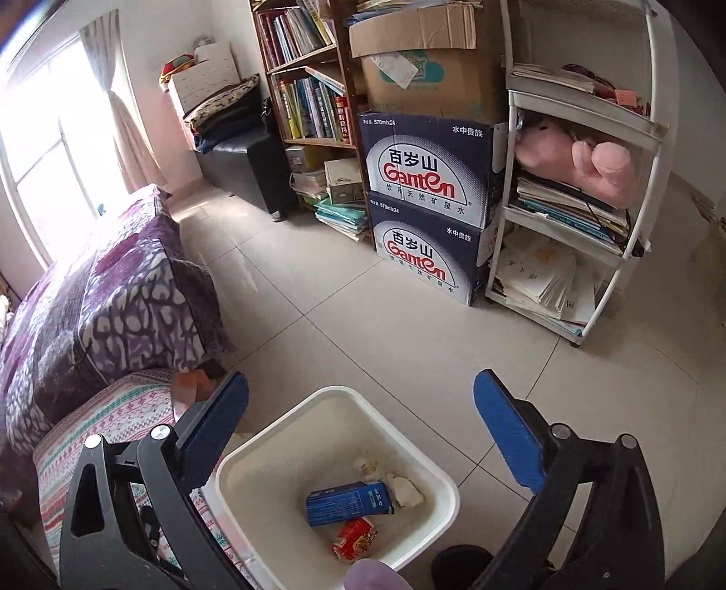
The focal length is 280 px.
Q1. What's farther from the viewpoint: the spot at x=172, y=125 or the blue carton at x=346, y=500?
A1. the spot at x=172, y=125

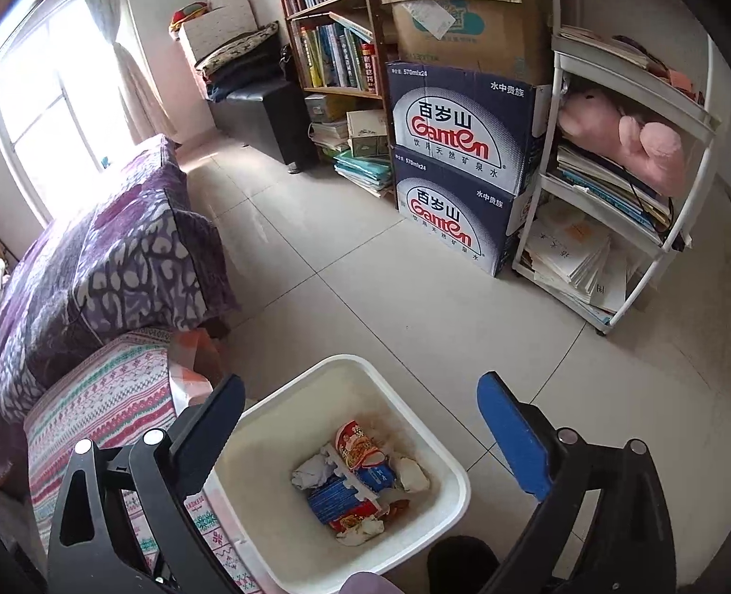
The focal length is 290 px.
Q2. What's farther from the viewpoint: the white trash bin at x=452, y=465 or the bookshelf at x=340, y=49?
A2. the bookshelf

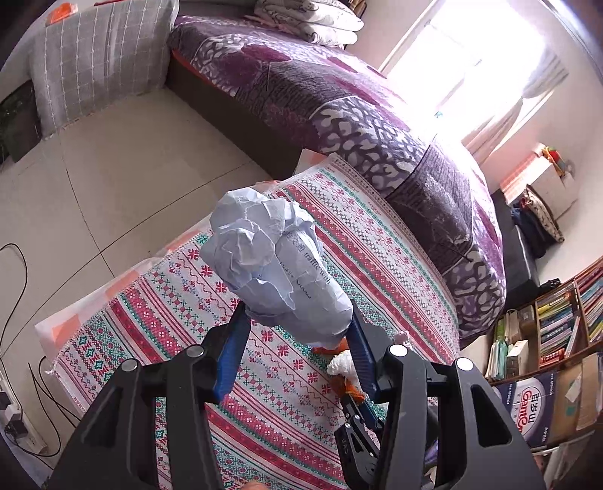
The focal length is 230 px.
Q3. What's farther from the viewpoint: the spot at x=180, y=106 or the spot at x=248, y=406?
A3. the spot at x=180, y=106

